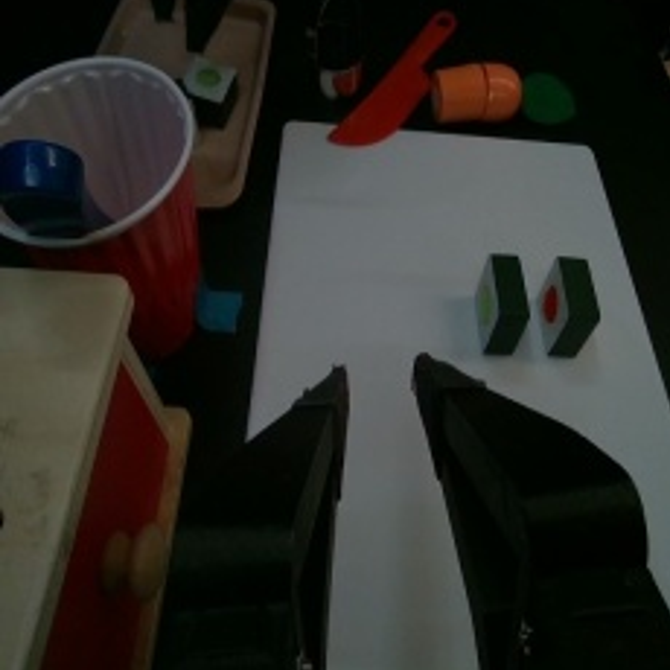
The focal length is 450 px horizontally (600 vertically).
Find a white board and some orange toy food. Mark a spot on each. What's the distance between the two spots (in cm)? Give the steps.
White board: pixel (394, 257), depth ~ 30.1 cm
Orange toy food: pixel (482, 88), depth ~ 34.7 cm
Difference across the image ~ 12.4 cm
Depth difference = 34.7 - 30.1 = 4.6 cm
Straight-line distance = sqrt(difference across the image**2 + depth difference**2) = sqrt(12.4**2 + 4.6**2) = 13.2 cm
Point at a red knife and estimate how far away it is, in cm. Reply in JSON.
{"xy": [394, 88], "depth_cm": 37.7}
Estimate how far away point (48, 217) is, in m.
0.148
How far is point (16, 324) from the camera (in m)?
0.152
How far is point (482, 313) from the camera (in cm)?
27.2
